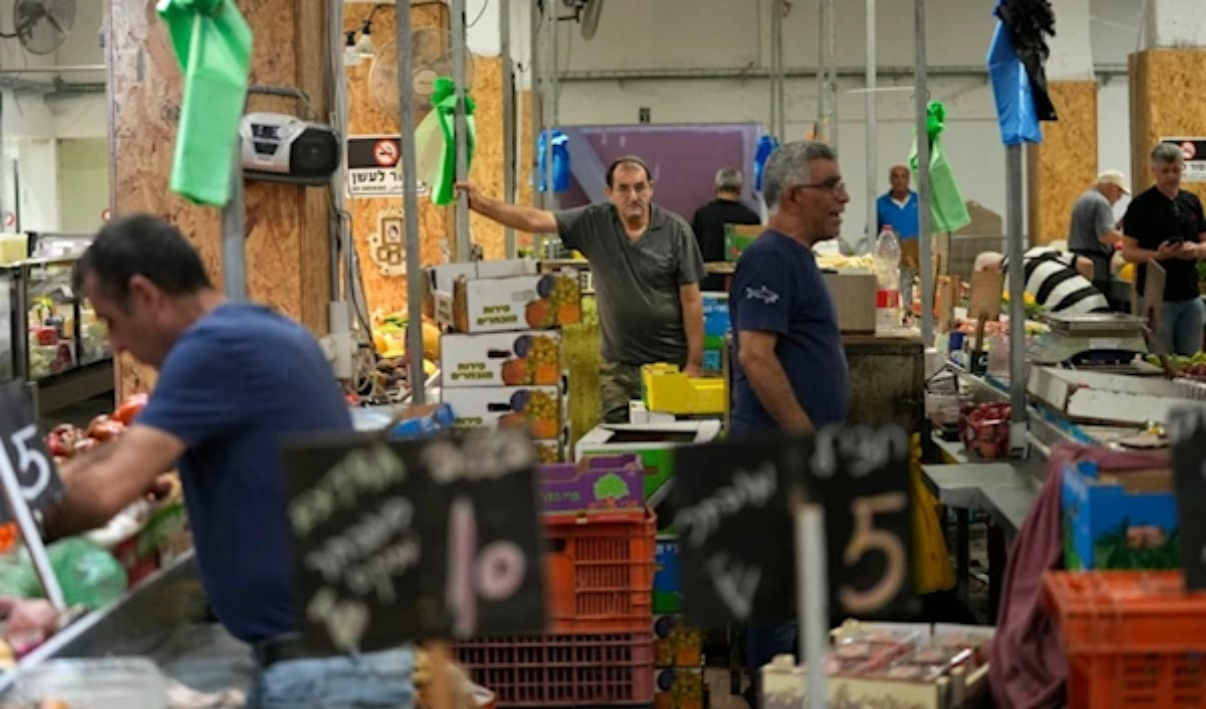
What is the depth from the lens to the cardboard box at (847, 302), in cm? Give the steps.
Edge pixels: (850, 271), (850, 333)
Physical span across the view ~ 25.0 cm
Span in the image = 333 - 271 = 62 px
Focal length ~ 1750 px
Depth = focal length * physical span / span in the image = 1750 * 25.0 / 62 = 705.6 cm
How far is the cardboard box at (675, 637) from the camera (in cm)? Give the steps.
Edge pixels: (677, 614), (677, 666)
Physical span across the view ~ 17.7 cm
Span in the image = 666 - 614 = 52 px
Depth = focal length * physical span / span in the image = 1750 * 17.7 / 52 = 595.7 cm
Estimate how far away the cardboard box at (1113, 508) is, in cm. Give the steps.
Edge pixels: (1061, 515), (1177, 515)
Physical span across the view ~ 23.8 cm
Span in the image = 1177 - 1061 = 116 px
Depth = focal length * physical span / span in the image = 1750 * 23.8 / 116 = 359.1 cm
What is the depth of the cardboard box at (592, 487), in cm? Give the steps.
Edge pixels: (539, 488), (643, 480)
Physical span across the view ~ 31.5 cm
Span in the image = sqrt((643 - 539)**2 + (488 - 480)**2) = 104 px
Depth = focal length * physical span / span in the image = 1750 * 31.5 / 104 = 530.0 cm
